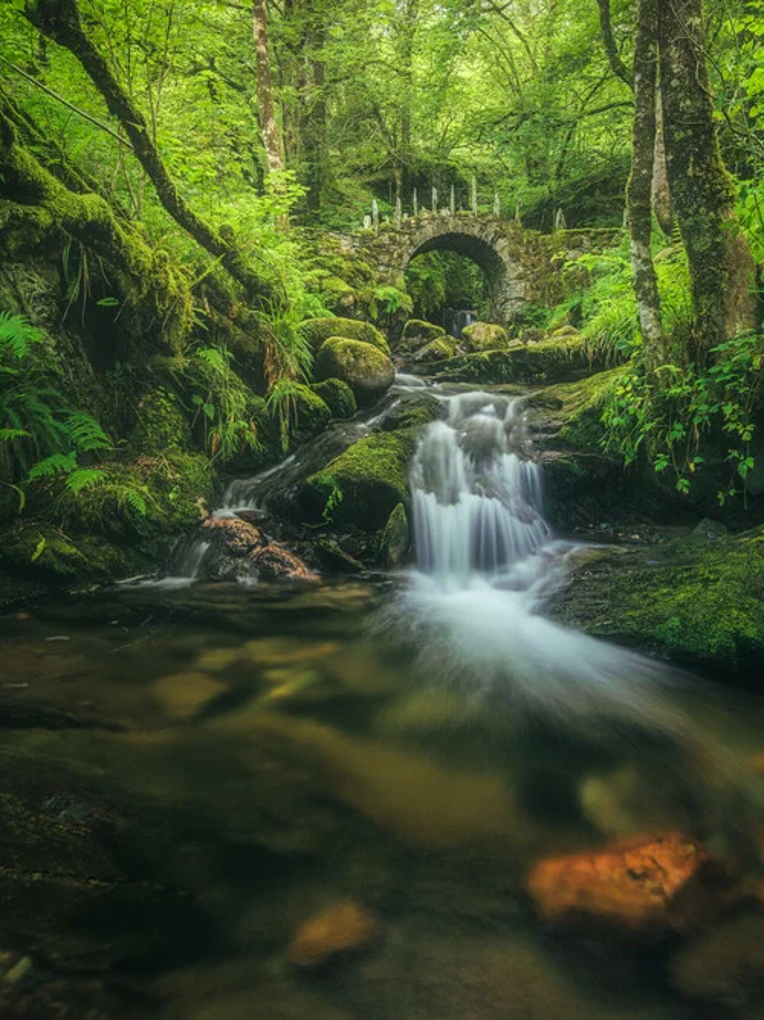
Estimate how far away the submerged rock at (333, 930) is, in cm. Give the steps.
Opposite edges: (286, 956), (377, 917)
Actual size ~ 33.2 cm
Size in the image = sqrt((377 - 286)**2 + (956 - 917)**2) = 99 px
Focal length ~ 620 px
Depth = focal length * actual size / size in the image = 620 * 33.2 / 99 = 207.9 cm
